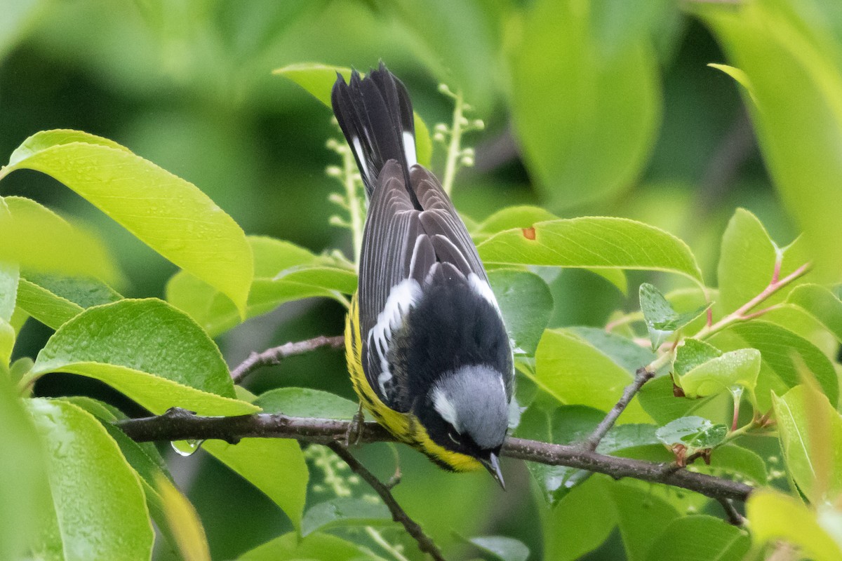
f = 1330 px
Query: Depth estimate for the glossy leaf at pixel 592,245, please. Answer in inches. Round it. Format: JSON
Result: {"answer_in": 13}
